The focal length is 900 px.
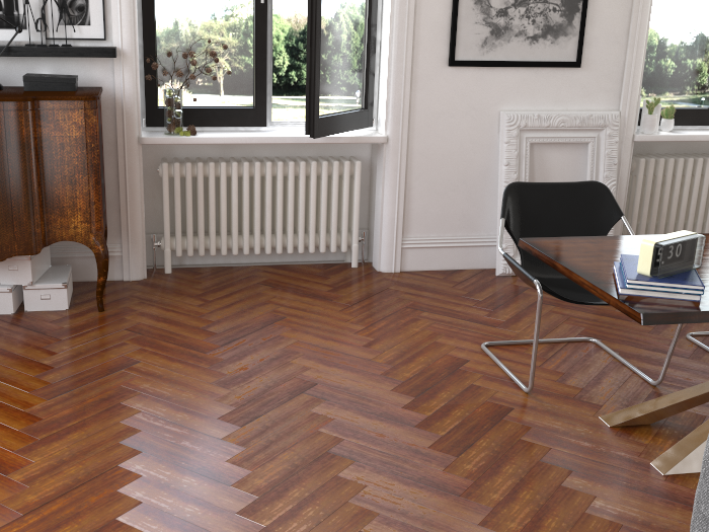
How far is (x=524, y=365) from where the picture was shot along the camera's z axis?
177 inches

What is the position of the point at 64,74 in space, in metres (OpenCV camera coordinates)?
(-1.70, -1.12, 5.23)

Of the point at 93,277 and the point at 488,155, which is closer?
the point at 93,277

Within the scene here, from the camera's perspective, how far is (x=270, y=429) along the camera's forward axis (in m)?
3.71

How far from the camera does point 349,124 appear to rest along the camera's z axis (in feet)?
18.8

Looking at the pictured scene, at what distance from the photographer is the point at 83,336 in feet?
15.2

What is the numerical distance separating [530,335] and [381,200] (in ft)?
4.87

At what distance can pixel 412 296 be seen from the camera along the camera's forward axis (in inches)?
218

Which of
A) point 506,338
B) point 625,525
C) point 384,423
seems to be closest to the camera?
point 625,525

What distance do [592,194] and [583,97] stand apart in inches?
63.7

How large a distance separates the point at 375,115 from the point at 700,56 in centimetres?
234

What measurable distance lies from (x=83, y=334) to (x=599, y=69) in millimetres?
3670

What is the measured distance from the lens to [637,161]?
640cm

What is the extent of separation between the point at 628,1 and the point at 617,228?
1485 millimetres

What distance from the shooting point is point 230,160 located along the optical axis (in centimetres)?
583

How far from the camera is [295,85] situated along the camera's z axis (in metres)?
8.88

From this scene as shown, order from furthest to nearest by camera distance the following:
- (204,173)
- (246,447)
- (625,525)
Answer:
(204,173) > (246,447) > (625,525)

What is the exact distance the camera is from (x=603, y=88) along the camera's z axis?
6.02 metres

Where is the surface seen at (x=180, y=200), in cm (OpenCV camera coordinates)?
(-111, -42, 571)

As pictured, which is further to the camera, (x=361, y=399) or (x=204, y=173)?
(x=204, y=173)

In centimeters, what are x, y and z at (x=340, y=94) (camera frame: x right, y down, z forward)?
(-9, -106, 560)

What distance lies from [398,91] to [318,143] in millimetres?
613

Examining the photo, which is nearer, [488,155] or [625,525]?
[625,525]
